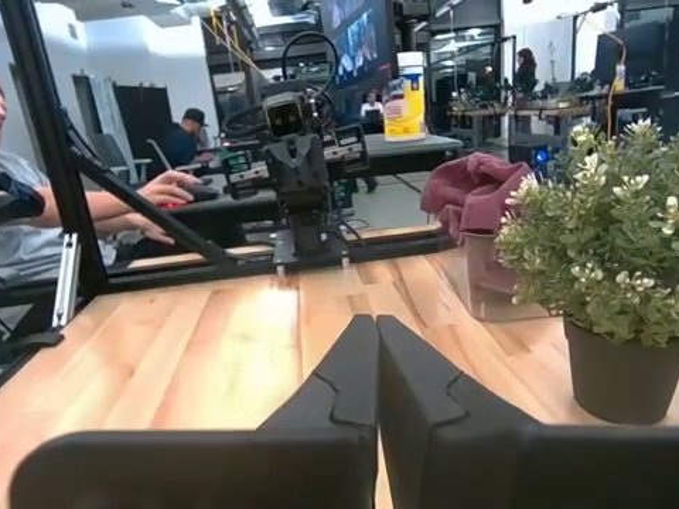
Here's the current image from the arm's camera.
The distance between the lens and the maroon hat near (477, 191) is 54 cm.
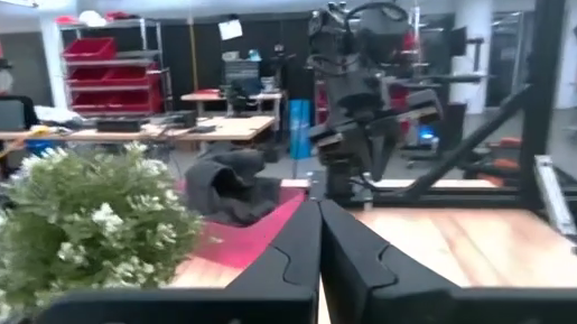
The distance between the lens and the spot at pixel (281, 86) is 483 cm.
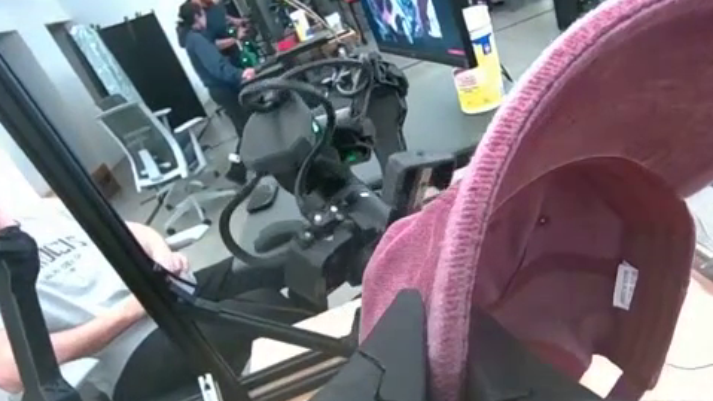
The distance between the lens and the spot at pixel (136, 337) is 140 cm.
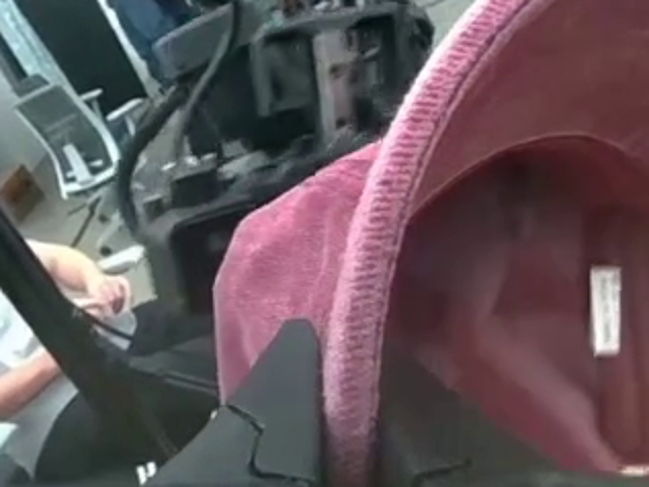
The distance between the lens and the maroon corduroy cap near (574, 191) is 17 cm.
